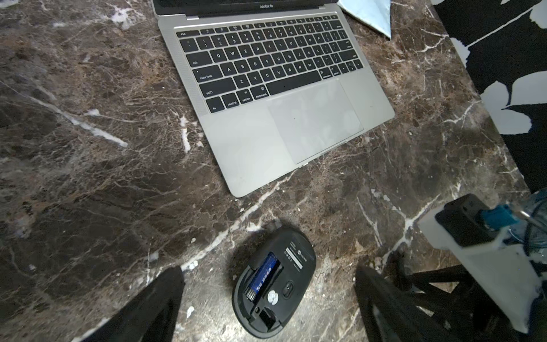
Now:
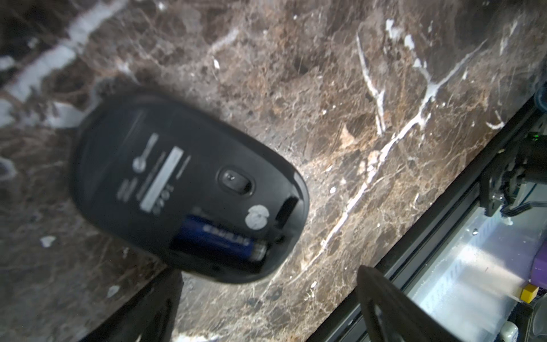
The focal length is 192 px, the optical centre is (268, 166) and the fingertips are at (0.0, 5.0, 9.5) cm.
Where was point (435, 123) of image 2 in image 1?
[418, 243]
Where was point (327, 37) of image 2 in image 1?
[343, 197]
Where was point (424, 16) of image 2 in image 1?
[392, 186]
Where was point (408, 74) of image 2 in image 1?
[390, 213]
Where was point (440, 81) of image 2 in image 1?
[413, 217]
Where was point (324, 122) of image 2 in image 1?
[345, 236]
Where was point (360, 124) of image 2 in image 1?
[366, 239]
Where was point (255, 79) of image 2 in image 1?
[313, 215]
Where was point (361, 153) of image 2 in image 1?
[369, 257]
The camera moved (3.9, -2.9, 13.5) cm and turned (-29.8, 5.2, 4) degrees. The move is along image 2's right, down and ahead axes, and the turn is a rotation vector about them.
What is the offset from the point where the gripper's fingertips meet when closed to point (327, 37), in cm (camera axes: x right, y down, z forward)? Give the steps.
Same point in image 1: (343, 197)
Lens distortion: small, but non-square pixels can throw off triangulation
Depth by eye ~ 11.5 cm
Right of the camera ~ 3.5 cm
Down from the camera ~ -7.2 cm
Offset = (right, down, depth) - fingertips = (3.5, -7.2, 11.5) - (0.0, 5.0, 9.5) = (3.5, -12.2, 2.0) cm
Between the fingers? no
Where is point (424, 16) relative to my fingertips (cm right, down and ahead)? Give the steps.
Same point in image 1: (392, 186)
Lens distortion: small, but non-square pixels can throw off triangulation
Depth by eye ~ 14.9 cm
Right of the camera ~ 12.1 cm
Down from the camera ~ -10.9 cm
Offset = (right, down, depth) - fingertips = (12.1, -10.9, 14.9) - (0.0, 5.0, 9.5) = (12.1, -15.9, 5.4) cm
Between the fingers? no
